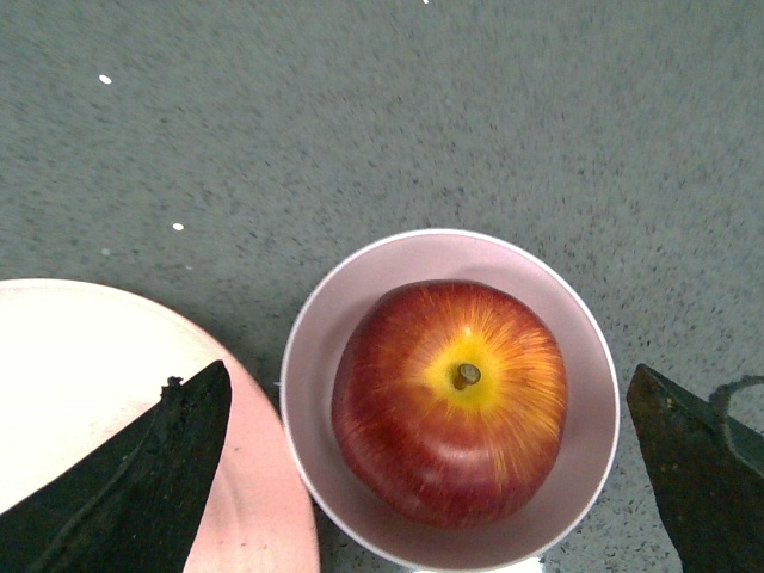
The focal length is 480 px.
The width across the apple at 449,396 works out to 7 cm.
Measured from the camera, the plate at 91,352 is 20 cm away.
The bowl at 433,253 has a depth from the camera of 19 cm.
Measured in 3D, the distance from the plate at 91,352 to the apple at 449,396 is 15 cm.
